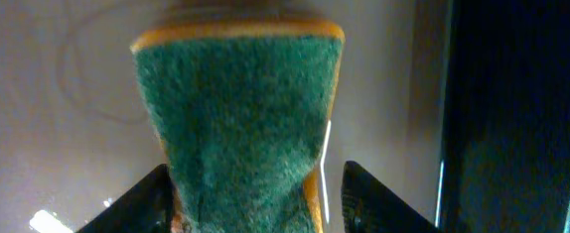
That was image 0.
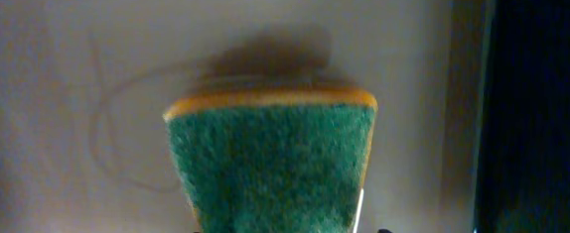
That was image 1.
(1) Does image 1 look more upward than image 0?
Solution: yes
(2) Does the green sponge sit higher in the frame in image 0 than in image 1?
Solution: yes
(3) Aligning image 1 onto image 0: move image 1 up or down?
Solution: up
